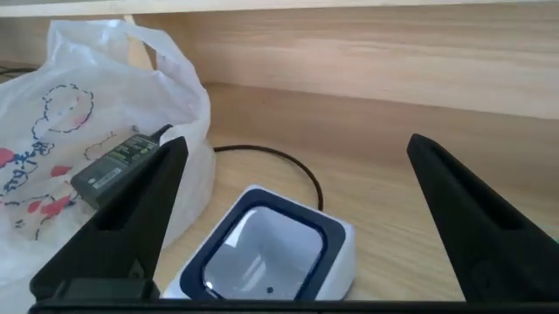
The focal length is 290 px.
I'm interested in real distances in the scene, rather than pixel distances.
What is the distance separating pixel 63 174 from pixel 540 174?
573mm

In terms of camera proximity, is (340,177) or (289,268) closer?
(289,268)

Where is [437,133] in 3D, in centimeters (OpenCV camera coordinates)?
(20.5, -2.9, 36.5)

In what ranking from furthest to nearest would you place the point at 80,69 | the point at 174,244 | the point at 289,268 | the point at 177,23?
the point at 177,23, the point at 80,69, the point at 174,244, the point at 289,268

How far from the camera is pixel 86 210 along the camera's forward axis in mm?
331

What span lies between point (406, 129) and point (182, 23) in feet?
1.29

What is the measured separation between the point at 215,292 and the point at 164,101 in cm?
29.3

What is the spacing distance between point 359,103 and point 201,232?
0.968 feet

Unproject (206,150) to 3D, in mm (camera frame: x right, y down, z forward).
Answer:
(-74, -5, 297)

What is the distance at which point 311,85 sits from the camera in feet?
1.50

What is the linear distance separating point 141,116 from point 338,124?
0.924ft

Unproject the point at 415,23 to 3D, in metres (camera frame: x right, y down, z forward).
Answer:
(0.166, -0.160, 0.344)

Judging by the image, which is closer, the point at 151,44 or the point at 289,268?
the point at 289,268

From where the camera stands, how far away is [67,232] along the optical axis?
0.31 metres

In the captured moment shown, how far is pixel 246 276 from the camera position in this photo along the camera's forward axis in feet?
0.57

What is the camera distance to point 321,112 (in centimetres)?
43.1

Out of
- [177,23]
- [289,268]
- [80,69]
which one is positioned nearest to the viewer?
[289,268]

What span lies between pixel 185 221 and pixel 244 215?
10.0cm

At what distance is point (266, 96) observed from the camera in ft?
1.58

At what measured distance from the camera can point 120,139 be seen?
42.4cm

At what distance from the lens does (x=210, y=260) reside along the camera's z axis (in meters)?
0.18

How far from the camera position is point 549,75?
0.32 m

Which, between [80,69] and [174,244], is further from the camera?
[80,69]
